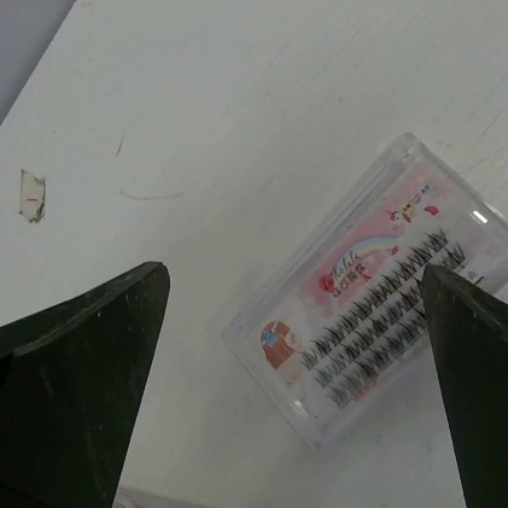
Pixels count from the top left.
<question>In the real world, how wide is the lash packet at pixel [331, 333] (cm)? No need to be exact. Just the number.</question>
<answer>6</answer>
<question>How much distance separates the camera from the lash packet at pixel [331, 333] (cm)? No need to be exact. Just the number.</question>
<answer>20</answer>
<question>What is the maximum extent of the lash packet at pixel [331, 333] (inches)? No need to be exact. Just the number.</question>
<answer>5</answer>
